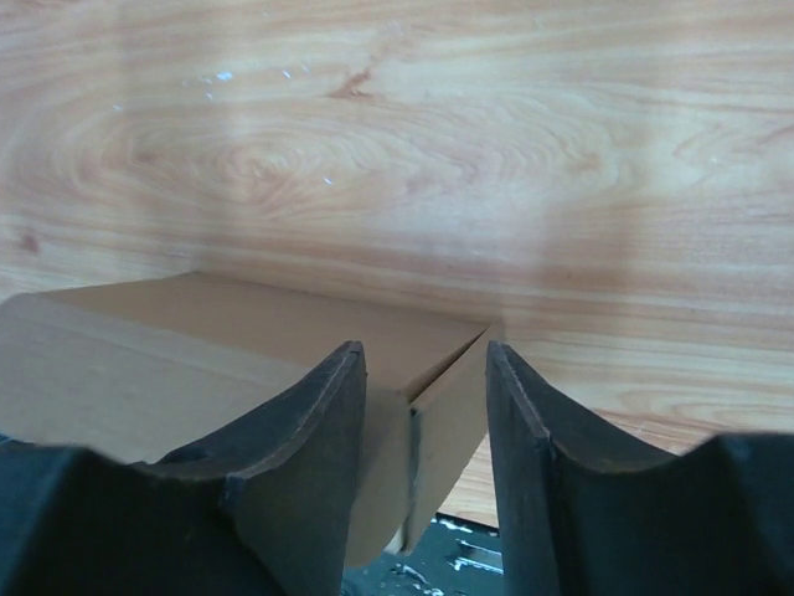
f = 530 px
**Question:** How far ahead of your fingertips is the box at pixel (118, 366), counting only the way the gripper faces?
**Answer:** Around 0.5 in forward.

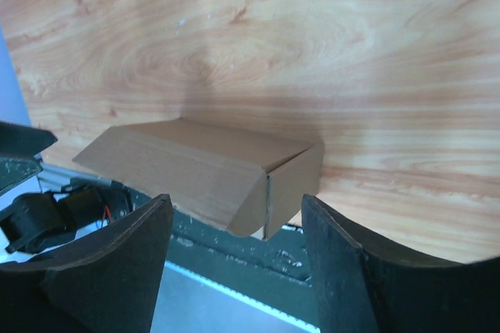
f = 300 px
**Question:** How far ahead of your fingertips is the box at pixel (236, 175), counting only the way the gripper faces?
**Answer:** Around 1.5 in forward.

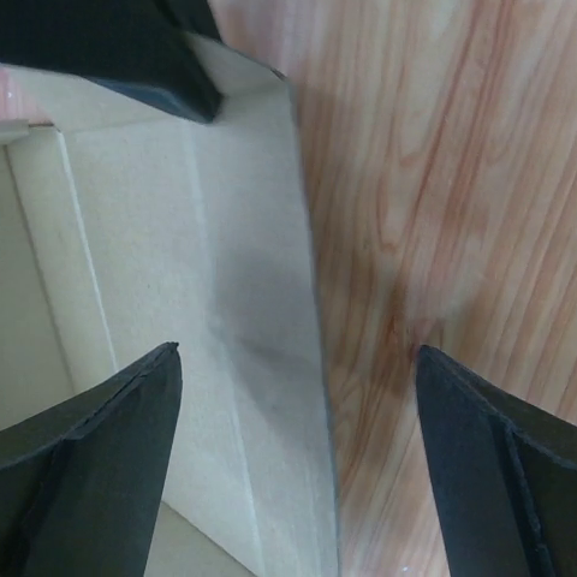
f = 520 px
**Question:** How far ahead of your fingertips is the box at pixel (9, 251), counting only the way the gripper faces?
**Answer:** Around 3.5 in forward.

